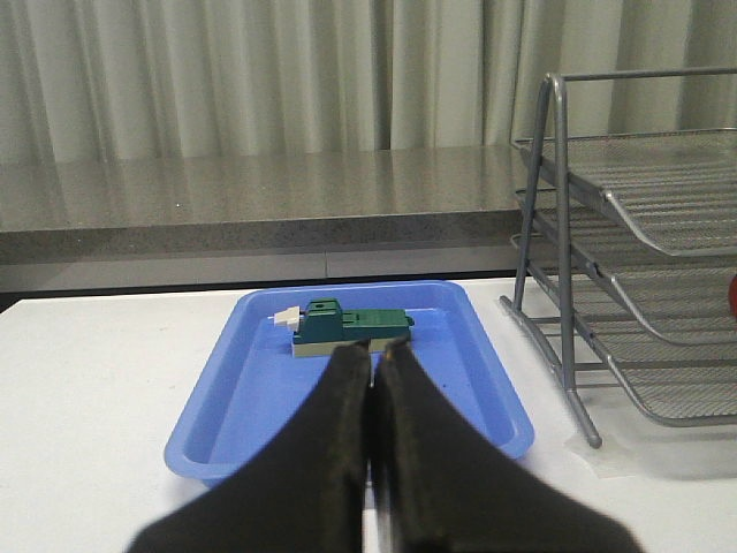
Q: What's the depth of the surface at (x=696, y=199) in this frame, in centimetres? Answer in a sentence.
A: The surface at (x=696, y=199) lies at roughly 49.4 cm from the camera.
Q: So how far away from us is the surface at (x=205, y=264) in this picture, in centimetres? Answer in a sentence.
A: The estimated depth of the surface at (x=205, y=264) from the camera is 75.5 cm.
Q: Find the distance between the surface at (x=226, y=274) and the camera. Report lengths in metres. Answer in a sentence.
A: In this image, the depth of the surface at (x=226, y=274) is roughly 0.763 m.
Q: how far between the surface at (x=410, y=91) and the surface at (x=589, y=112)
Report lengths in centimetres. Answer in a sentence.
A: Between the surface at (x=410, y=91) and the surface at (x=589, y=112), the distance is 43.9 cm.
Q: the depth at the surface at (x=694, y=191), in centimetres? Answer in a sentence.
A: From the lens, the surface at (x=694, y=191) is about 52.3 cm away.
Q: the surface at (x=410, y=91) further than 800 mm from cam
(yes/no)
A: yes
